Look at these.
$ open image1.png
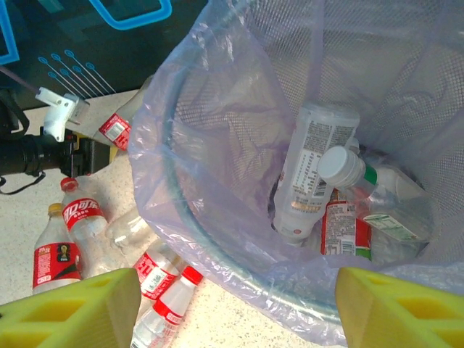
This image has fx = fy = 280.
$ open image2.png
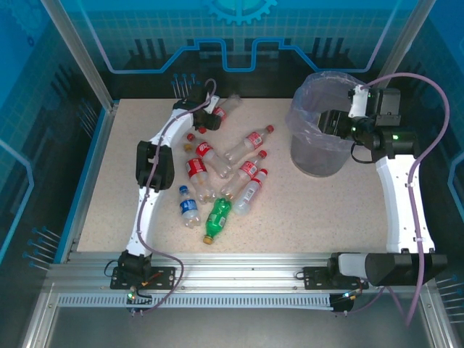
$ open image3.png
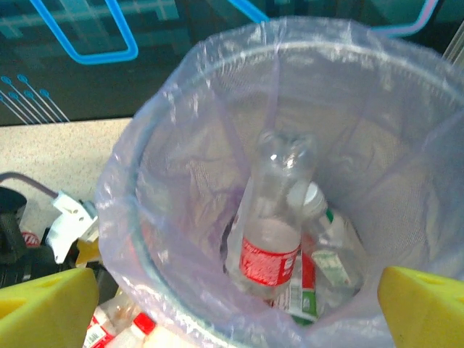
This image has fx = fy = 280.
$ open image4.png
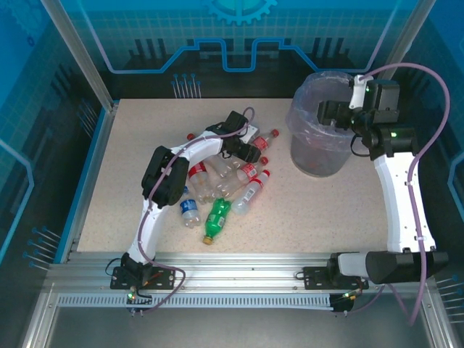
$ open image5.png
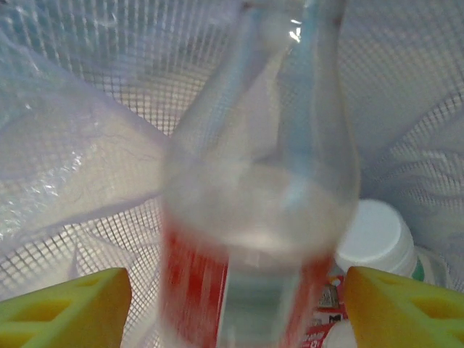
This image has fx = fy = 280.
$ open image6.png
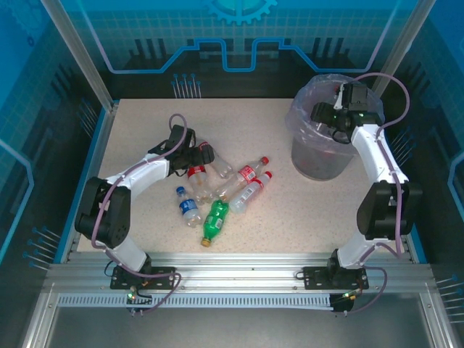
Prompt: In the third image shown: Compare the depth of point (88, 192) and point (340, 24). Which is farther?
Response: point (88, 192)

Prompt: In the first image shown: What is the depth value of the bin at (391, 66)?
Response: 10.7in

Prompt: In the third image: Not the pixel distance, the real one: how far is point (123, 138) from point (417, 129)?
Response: 9.5in

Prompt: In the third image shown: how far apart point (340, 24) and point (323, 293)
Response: 13.3in

